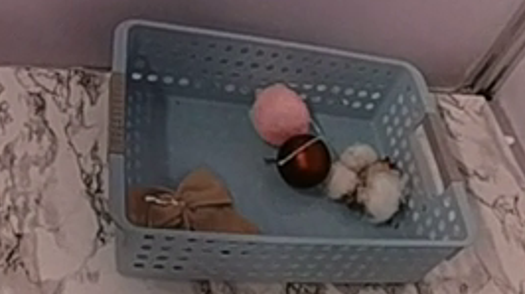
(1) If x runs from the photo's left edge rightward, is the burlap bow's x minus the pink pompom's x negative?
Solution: yes
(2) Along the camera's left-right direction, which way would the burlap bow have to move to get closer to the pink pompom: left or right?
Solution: right
